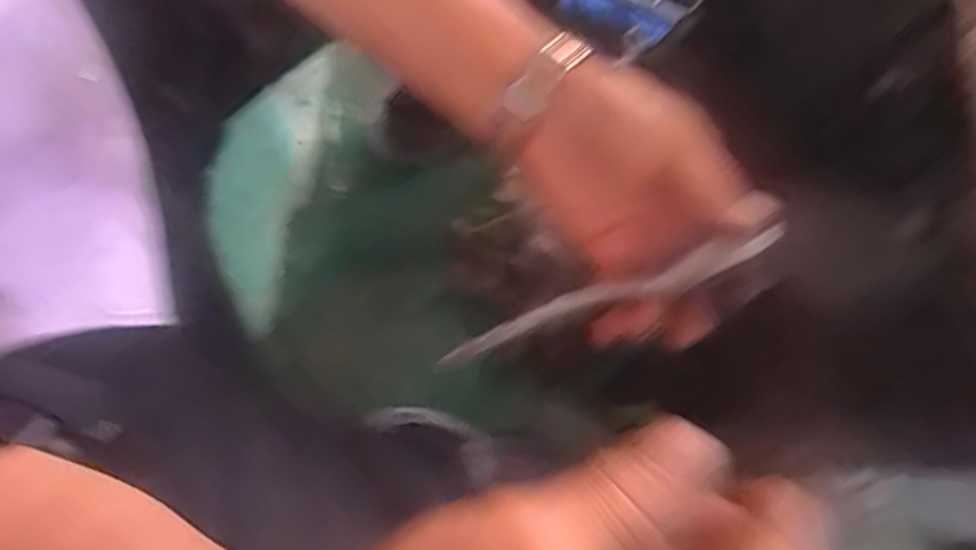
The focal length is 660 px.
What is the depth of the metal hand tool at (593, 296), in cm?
31.3
